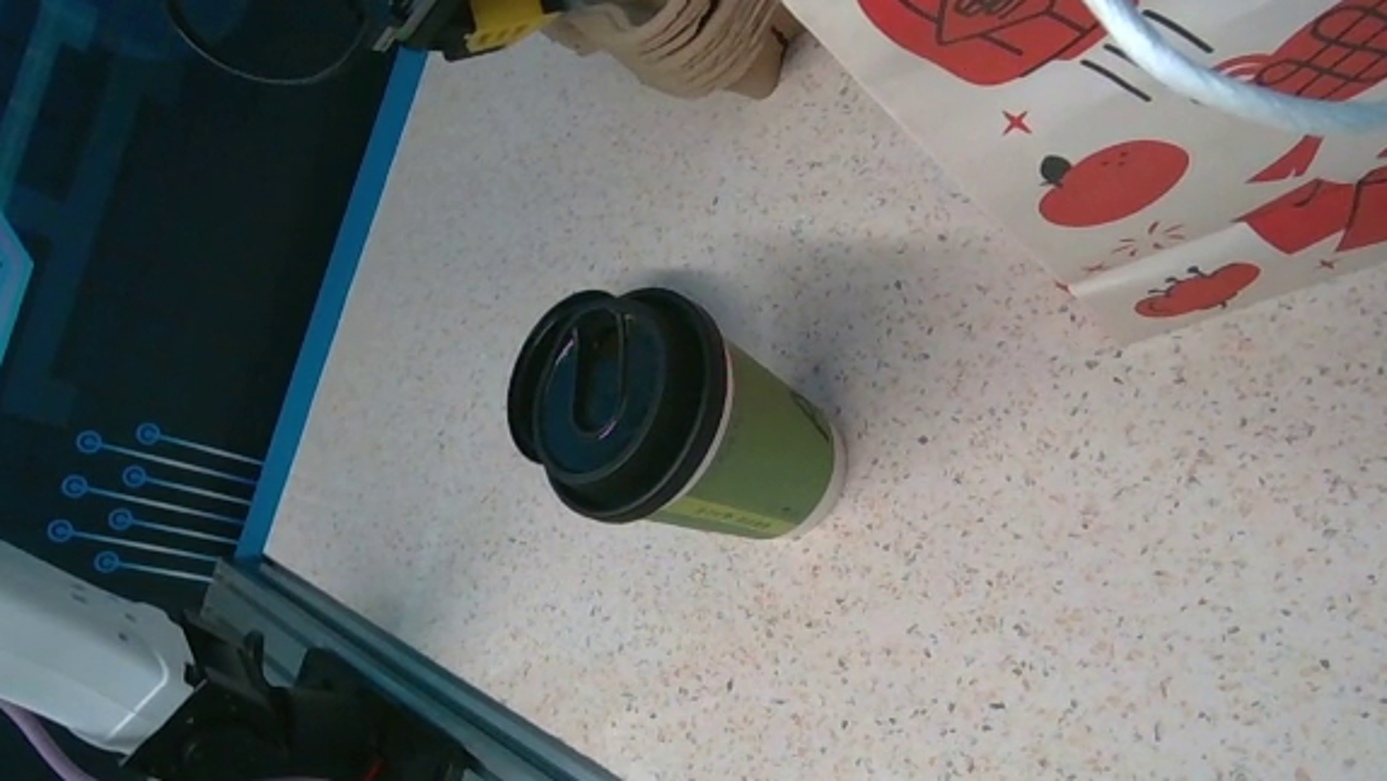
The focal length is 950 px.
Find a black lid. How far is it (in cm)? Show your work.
Position in the image: (619, 373)
Edge pixels: (616, 298), (616, 521)
Size in pixels = 521 - 298 = 223 px
Actual size ≈ 8.0 cm
Depth = focal length · actual size / size in pixels = 950 · 8.0 / 223 = 34.1 cm
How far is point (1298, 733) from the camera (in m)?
0.28
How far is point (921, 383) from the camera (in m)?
0.40
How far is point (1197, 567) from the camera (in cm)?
31.0
